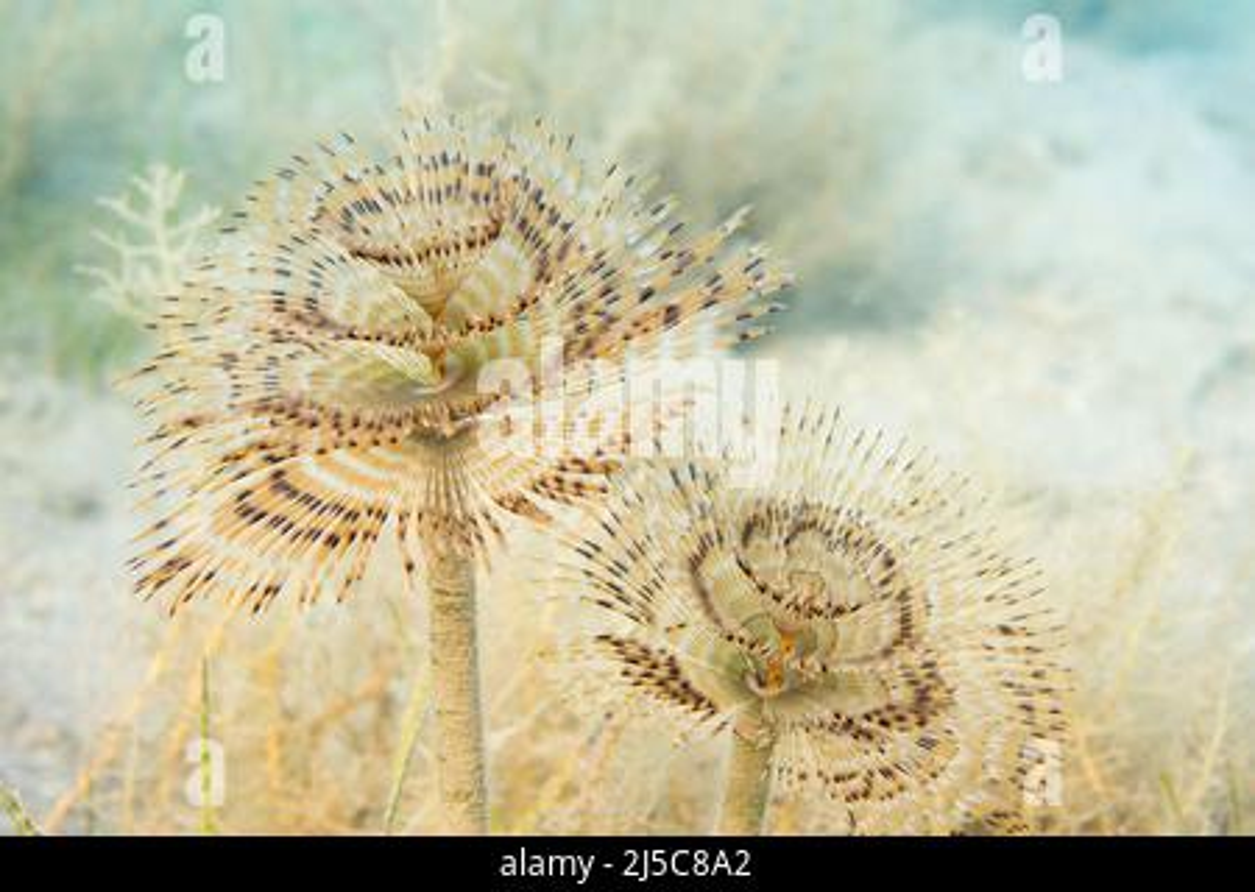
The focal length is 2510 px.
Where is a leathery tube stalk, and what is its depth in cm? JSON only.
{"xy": [455, 689], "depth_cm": 42.5}
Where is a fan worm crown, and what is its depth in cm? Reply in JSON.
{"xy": [402, 349], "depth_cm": 41.4}
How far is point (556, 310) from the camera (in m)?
0.418
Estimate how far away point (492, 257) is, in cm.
42.7
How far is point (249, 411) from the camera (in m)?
0.419
